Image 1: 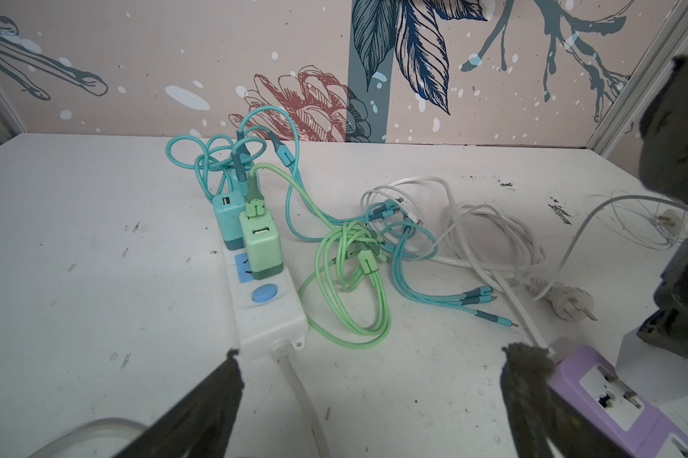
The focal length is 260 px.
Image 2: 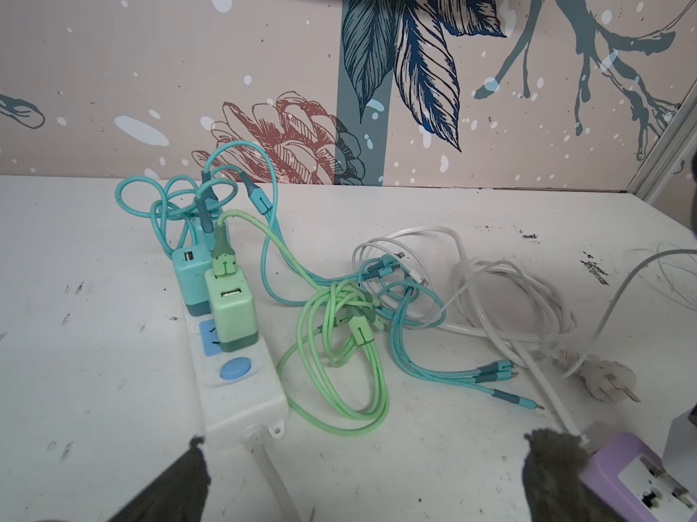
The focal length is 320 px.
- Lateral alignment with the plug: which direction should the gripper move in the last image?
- right
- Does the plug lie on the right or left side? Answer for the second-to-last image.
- right
